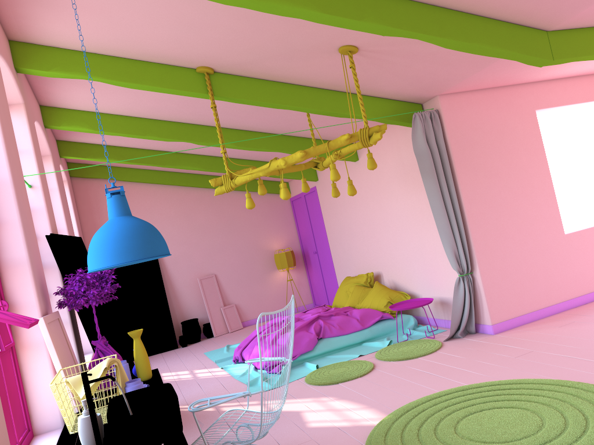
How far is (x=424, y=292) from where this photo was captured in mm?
7319

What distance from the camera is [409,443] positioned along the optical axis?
358cm

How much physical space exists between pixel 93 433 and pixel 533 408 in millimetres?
2954

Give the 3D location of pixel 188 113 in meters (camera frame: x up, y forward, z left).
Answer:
(1.58, 7.09, 1.49)

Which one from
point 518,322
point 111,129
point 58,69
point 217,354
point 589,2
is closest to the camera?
point 589,2

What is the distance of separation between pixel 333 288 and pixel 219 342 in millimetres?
2513

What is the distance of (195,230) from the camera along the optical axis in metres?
11.1

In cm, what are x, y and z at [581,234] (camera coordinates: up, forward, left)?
(-8, 668, -369)

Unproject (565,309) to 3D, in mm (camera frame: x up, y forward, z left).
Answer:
(-1015, 6463, -3378)

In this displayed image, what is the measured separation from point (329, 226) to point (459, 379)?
5.49 meters

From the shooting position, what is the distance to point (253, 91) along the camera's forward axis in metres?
5.77

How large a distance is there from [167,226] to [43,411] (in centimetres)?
758

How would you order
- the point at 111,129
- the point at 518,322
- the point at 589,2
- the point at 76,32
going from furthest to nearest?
1. the point at 111,129
2. the point at 518,322
3. the point at 76,32
4. the point at 589,2

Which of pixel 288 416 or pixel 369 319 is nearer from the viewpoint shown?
pixel 288 416

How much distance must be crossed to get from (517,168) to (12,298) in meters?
5.68

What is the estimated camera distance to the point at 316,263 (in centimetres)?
1108

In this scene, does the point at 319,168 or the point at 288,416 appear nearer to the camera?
the point at 288,416

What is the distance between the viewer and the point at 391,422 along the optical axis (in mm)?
4022

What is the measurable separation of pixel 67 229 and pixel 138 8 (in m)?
3.86

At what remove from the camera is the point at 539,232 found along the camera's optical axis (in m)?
6.46

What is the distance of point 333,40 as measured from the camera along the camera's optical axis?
15.9 ft

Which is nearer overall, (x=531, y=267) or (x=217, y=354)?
(x=531, y=267)

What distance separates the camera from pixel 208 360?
8435 millimetres
